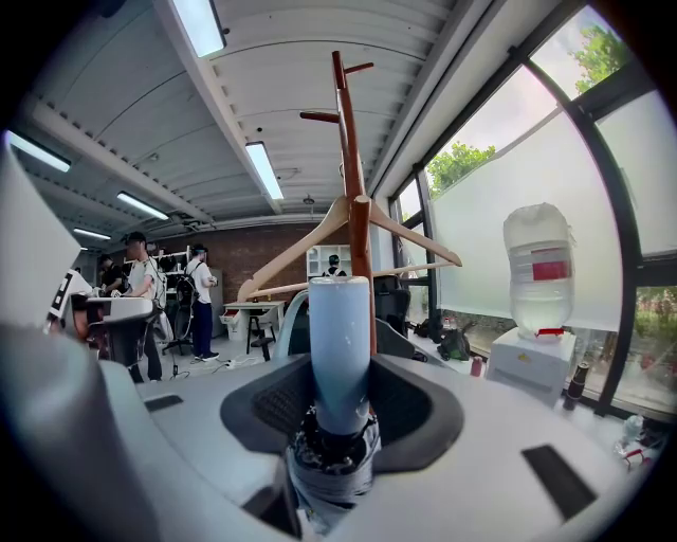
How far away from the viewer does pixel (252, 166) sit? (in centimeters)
~180 cm
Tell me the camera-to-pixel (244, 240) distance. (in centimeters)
~353 cm
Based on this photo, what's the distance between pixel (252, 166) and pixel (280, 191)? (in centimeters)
~57 cm
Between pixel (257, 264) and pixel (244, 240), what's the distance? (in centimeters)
~69 cm
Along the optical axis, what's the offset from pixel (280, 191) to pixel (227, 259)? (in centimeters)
~123 cm
